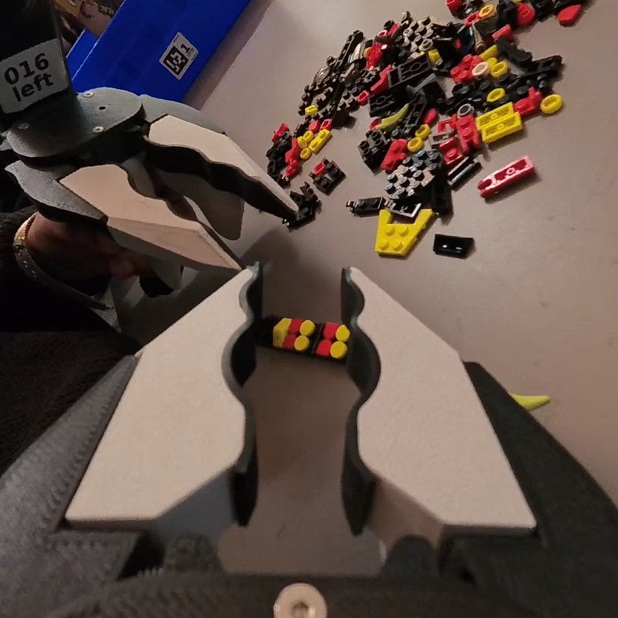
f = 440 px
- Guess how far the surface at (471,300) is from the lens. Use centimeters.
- 17.8 cm
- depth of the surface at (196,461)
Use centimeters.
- 7.1 cm
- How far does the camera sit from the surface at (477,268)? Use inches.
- 7.2 in
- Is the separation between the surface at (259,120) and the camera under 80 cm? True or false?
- True
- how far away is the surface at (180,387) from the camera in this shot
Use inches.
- 3.4 in
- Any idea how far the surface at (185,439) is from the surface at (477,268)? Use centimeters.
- 14.6 cm
